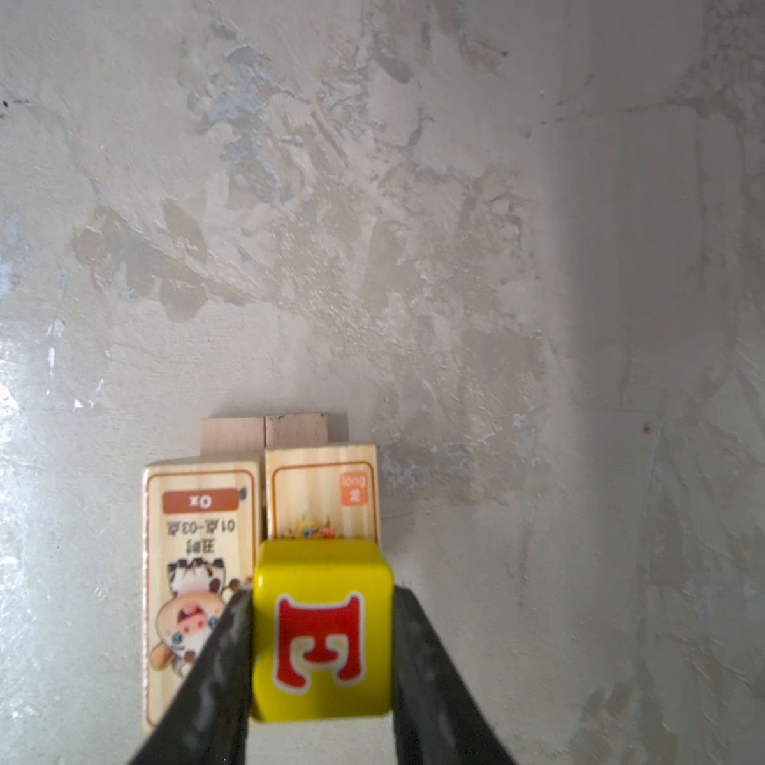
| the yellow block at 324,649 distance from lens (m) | 0.09 |
